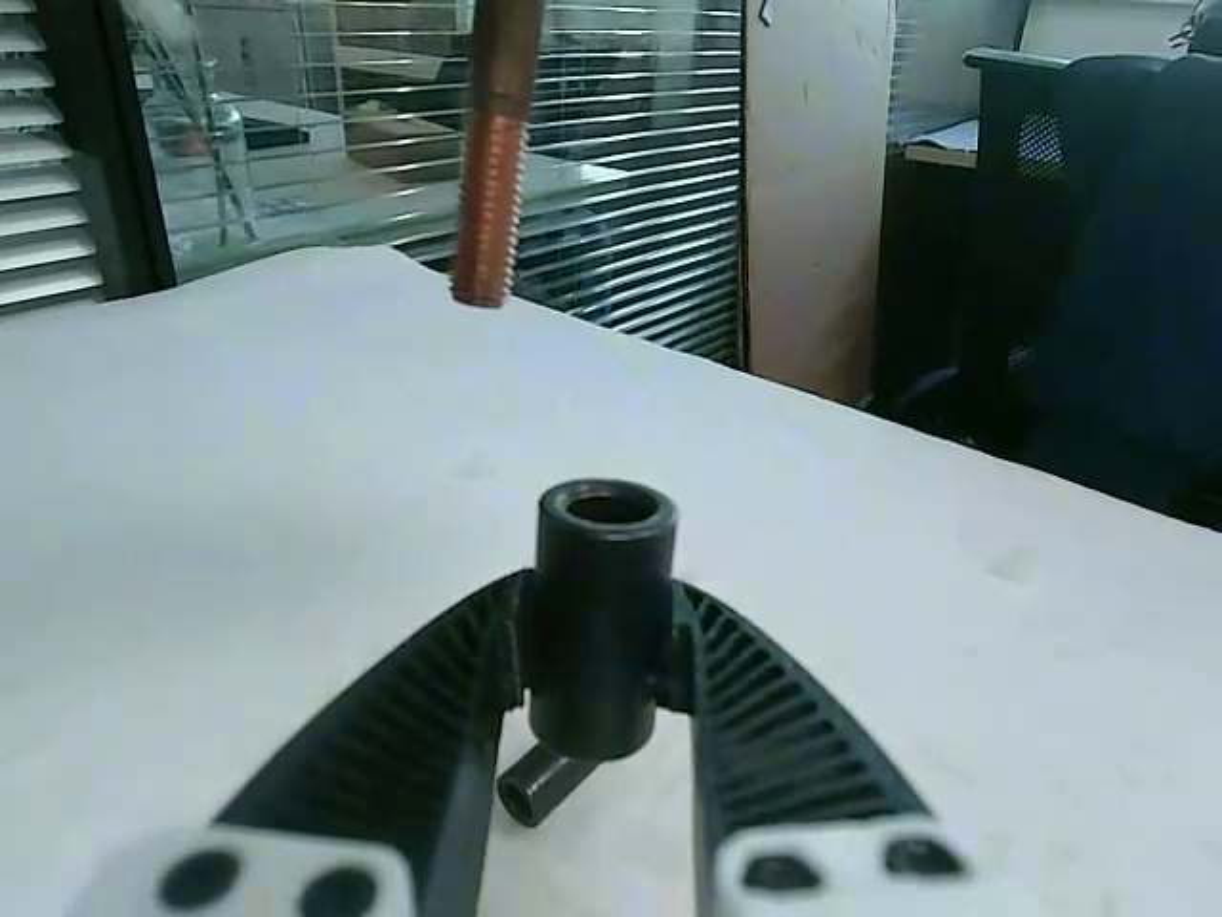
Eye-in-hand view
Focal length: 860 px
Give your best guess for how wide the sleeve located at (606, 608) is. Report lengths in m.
0.023
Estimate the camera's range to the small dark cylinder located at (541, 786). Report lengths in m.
0.261
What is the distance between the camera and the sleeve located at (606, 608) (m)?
0.125
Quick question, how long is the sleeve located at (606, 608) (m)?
0.043
